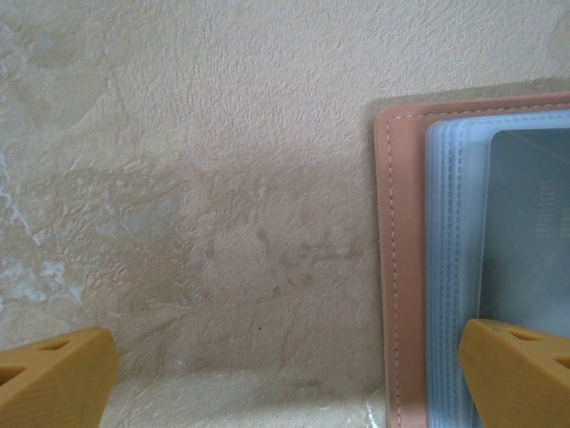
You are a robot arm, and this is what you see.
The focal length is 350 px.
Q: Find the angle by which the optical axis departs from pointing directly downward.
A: 6°
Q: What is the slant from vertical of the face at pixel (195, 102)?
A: 90°
